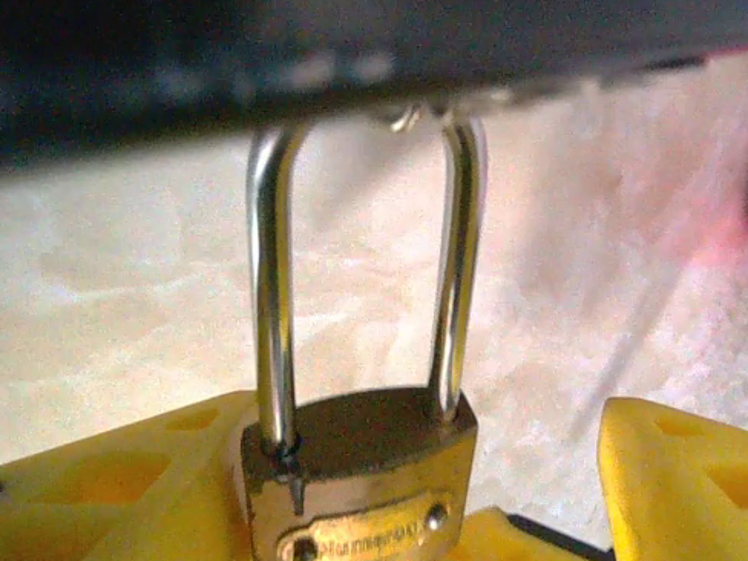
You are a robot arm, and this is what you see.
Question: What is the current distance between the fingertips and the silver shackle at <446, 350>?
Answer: The fingertips are 2 cm from the silver shackle at <446, 350>.

